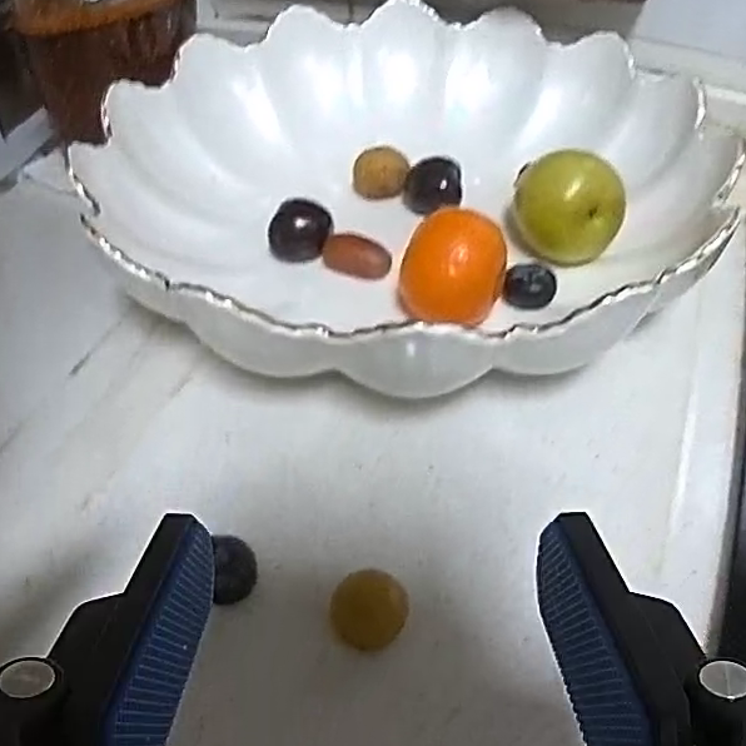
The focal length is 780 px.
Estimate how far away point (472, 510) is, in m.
0.247
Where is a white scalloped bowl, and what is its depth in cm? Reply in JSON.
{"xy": [192, 169], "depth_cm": 37.2}
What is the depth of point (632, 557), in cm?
22.9
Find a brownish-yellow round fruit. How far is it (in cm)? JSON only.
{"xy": [366, 610], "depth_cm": 20.4}
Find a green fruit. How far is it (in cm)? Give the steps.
Pixel: (567, 198)
Endpoints: (565, 150), (574, 265)
Apparent size = √((574 − 565)² + (265 − 150)²) = 115 px
Real size ≈ 4.8 cm
Distance from the camera = focal length × real size ÷ apparent size = 780 × 4.8 ÷ 115 = 32.6 cm
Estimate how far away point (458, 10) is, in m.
0.433
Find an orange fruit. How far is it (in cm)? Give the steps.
Pixel: (457, 254)
Endpoints: (405, 254), (503, 279)
Apparent size = √((503 − 405)² + (279 − 254)²) = 101 px
Real size ≈ 3.7 cm
Distance from the camera = focal length × real size ÷ apparent size = 780 × 3.7 ÷ 101 = 28.6 cm
